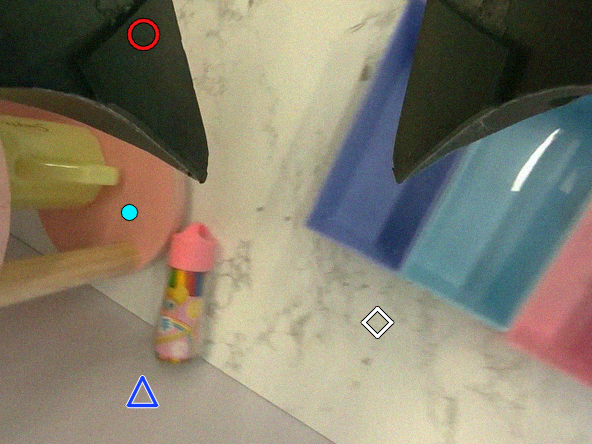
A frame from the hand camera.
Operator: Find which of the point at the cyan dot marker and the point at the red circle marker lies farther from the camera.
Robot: The point at the cyan dot marker.
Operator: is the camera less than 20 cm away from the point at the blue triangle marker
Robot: No.
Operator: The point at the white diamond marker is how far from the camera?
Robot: 32.1 cm.
